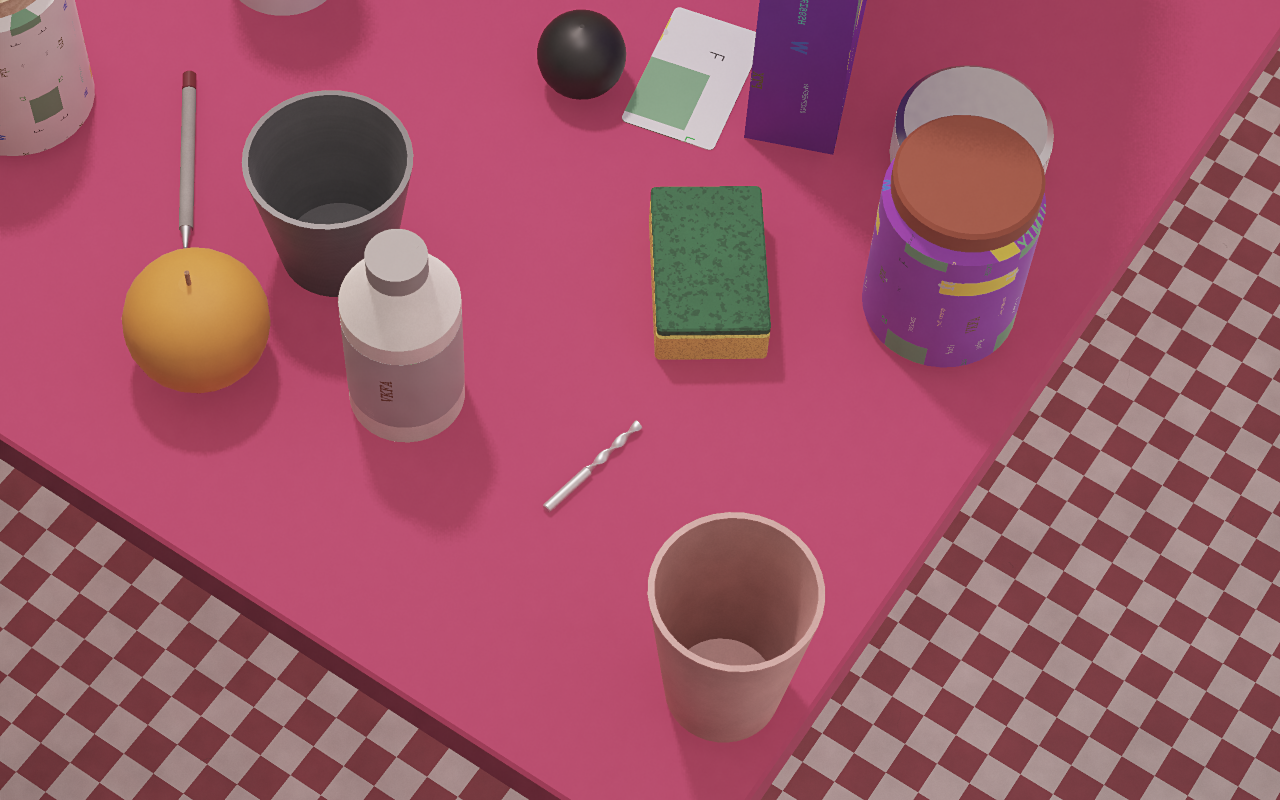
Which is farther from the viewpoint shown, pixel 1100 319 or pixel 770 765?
pixel 1100 319

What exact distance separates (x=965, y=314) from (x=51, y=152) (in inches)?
19.62

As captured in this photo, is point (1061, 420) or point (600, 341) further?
point (1061, 420)

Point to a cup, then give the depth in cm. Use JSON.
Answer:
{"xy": [327, 181], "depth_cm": 140.4}

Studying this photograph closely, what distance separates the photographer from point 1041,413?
2.291m

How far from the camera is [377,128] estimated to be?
1.365 meters

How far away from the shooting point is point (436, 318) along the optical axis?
1.275m

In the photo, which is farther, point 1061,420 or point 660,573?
point 1061,420

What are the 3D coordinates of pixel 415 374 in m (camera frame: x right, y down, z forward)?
(-0.109, -0.012, 1.294)

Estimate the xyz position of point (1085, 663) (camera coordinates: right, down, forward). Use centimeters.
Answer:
(36.3, 21.5, 217.2)

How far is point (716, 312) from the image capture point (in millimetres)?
1359

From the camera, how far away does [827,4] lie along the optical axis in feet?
4.406

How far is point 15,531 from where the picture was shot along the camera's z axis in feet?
7.218

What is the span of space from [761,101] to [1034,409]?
929mm

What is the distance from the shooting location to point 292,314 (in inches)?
54.57

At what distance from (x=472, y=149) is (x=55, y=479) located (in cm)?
28.8

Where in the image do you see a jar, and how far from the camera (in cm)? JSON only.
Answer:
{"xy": [953, 240], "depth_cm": 128.3}

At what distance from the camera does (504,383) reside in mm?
1369

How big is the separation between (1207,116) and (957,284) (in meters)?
0.248
